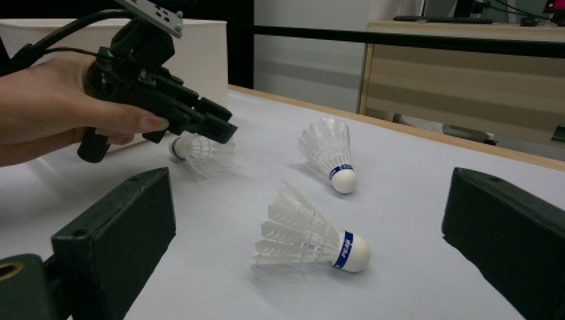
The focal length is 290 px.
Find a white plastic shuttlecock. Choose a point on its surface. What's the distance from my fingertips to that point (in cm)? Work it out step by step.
Where the fingertips would meet: pixel (304, 176), depth ≈ 11.2 cm
White plastic shuttlecock: pixel (324, 144), depth ≈ 30.7 cm
Forward = object depth − fingertip depth = 30.7 − 11.2 = 19.5 cm
Right of the fingertips ≈ 3.6 cm
Down from the fingertips ≈ -2.2 cm
Distance = √(forward² + right² + down²) = √(19.5² + 3.6² + (-2.2)²) = 20.0 cm
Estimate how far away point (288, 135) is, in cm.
42.7
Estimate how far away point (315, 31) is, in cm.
124.6
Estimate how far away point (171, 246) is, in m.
0.224
